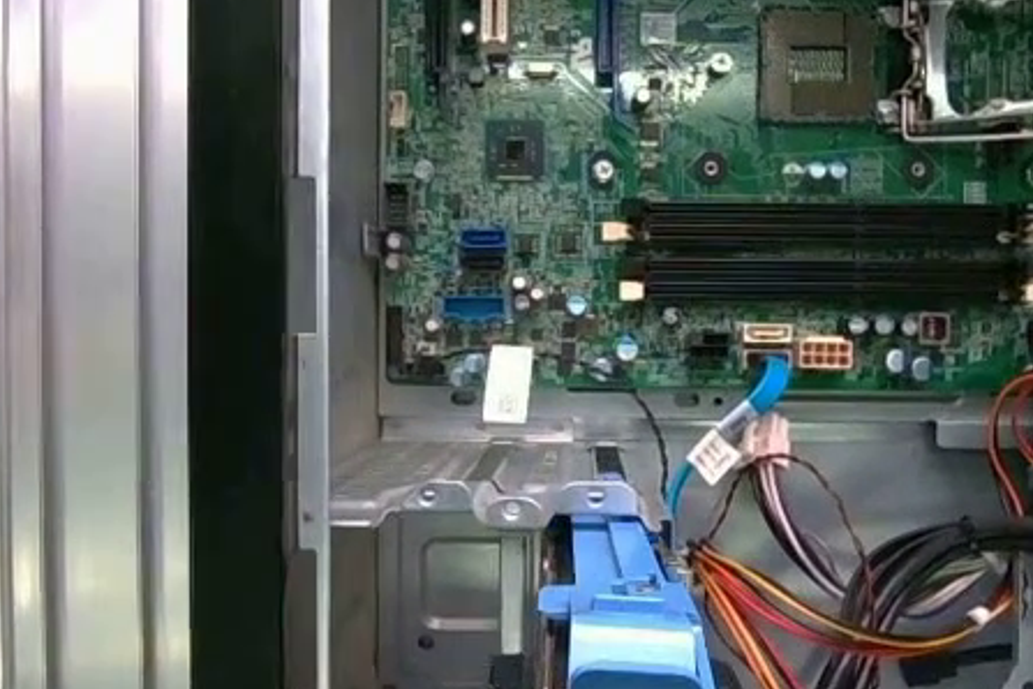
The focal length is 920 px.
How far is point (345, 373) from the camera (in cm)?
29.3
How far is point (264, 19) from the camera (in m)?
0.180
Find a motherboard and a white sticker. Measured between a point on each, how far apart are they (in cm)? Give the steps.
Motherboard: at (657, 181), depth ≈ 33.3 cm
White sticker: at (507, 378), depth ≈ 27.7 cm
Difference in the image plane ≈ 8.6 cm
Depth difference = 33.3 - 27.7 = 5.6 cm
Straight-line distance = sqrt(difference in the image plane^2 + depth difference^2) = sqrt(8.6^2 + 5.6^2) = 10.3 cm
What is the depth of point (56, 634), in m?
0.363
